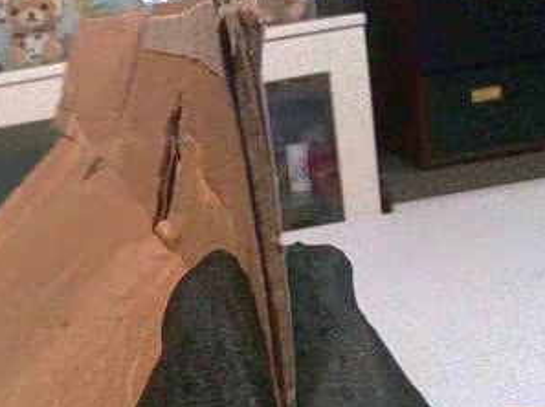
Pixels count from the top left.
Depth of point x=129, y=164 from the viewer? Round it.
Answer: 7 in.
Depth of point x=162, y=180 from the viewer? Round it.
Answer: 6 in.
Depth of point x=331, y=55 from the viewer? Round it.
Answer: 45 in.
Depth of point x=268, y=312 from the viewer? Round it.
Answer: 3 in.
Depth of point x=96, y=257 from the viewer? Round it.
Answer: 7 in.
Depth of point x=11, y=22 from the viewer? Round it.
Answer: 50 in.
